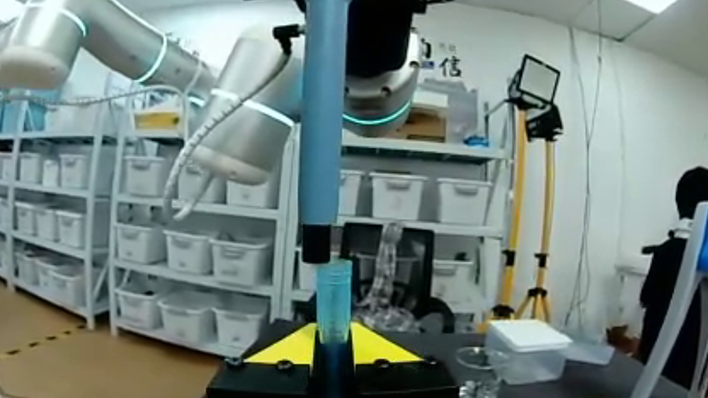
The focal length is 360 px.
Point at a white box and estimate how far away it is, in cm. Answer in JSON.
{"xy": [399, 191], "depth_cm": 181.3}
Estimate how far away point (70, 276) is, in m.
1.982
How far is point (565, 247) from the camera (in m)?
2.146
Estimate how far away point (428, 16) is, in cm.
236.4
